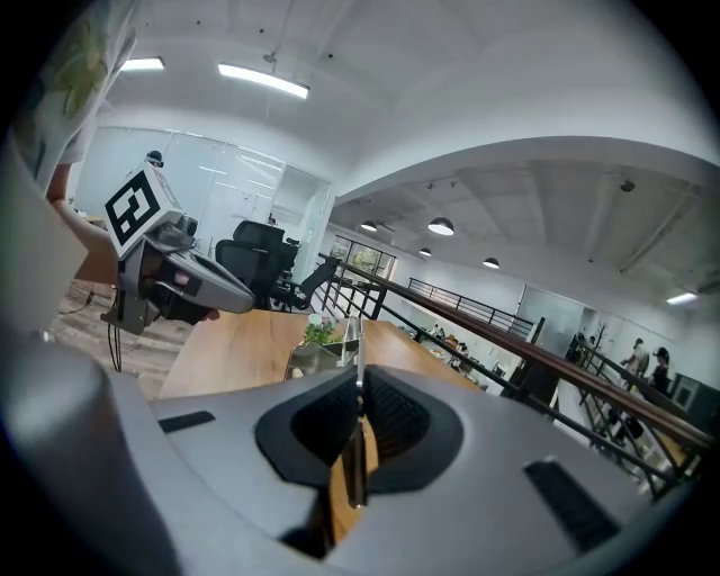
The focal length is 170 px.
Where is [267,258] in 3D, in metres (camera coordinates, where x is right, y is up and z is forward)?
(-0.657, 0.160, 1.024)

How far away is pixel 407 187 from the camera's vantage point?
13.162ft

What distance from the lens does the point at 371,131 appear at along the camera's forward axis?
2475mm

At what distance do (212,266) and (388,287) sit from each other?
1371 millimetres

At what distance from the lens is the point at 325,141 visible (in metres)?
2.553

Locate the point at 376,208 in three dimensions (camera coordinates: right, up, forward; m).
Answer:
(0.387, 2.670, 5.820)

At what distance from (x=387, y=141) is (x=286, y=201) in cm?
242.0

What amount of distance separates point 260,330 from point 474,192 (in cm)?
445.6

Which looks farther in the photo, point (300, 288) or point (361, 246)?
point (361, 246)

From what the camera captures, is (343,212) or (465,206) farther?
(343,212)

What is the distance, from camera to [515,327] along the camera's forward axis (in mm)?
3941

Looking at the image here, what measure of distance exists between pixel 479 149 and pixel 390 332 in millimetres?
1370

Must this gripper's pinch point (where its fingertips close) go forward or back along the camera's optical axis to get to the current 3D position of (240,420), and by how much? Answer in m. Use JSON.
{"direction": "back", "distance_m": 0.066}

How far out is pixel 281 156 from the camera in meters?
2.364

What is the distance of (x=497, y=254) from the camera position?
14.769 ft

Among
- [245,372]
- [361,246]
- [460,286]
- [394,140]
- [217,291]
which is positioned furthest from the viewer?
[361,246]

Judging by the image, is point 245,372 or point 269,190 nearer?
point 245,372

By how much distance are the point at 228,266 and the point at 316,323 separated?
0.894 m

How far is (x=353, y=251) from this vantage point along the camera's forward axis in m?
6.375

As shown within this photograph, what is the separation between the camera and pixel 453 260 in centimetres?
575.6

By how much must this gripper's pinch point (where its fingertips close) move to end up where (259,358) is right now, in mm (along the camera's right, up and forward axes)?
(-306, -172, 316)

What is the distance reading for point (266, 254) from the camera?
1.009 m

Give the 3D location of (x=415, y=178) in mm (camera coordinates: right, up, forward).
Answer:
(531, 1103, 1585)

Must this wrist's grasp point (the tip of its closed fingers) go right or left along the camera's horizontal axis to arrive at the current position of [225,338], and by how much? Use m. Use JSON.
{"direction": "left", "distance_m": 0.440}

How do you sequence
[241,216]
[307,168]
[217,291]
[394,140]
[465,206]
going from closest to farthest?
1. [217,291]
2. [394,140]
3. [241,216]
4. [307,168]
5. [465,206]

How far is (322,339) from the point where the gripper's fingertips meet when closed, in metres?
0.348

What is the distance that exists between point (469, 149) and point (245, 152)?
3.226m
